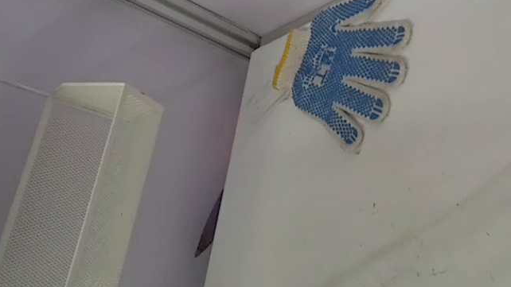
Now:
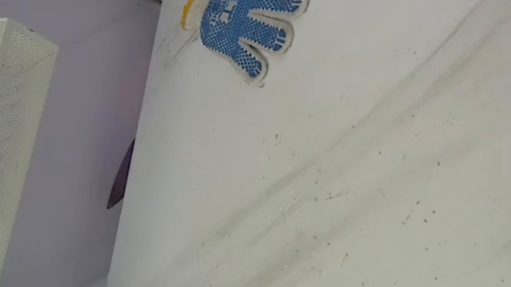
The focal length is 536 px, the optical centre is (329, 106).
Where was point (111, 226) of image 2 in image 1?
[199, 275]
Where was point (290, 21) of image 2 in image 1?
[387, 91]
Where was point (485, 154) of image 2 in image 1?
out of view
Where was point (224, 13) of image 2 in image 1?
[316, 77]
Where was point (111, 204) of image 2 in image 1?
[199, 253]
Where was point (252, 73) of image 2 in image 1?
[347, 139]
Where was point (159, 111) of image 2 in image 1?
[249, 166]
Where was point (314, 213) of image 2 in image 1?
out of view
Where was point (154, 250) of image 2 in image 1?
out of view
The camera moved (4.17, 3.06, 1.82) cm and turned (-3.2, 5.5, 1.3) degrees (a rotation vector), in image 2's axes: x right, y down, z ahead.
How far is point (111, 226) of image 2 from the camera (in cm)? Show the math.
Same point in image 1: (199, 275)
Lens distortion: small, but non-square pixels can throw off triangulation
Depth ≈ 70.1 cm
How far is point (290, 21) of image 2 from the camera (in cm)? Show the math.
Same point in image 1: (387, 91)
Lens distortion: small
Corrected for the turn = (387, 91) rotated by (3.2, -5.5, -1.3) degrees = (335, 60)
Parallax in x = 335 - 290 = 45 px
Pixels from centre = 335 - 329 = 6 px
Depth = (focal length × move right - pixels from centre × move ahead) / parallax = (536 × 4.17 - 6 × 1.82) / 45 = (2235.12 - 10.92) / 45 = 2224.2 / 45 = 49.4 cm
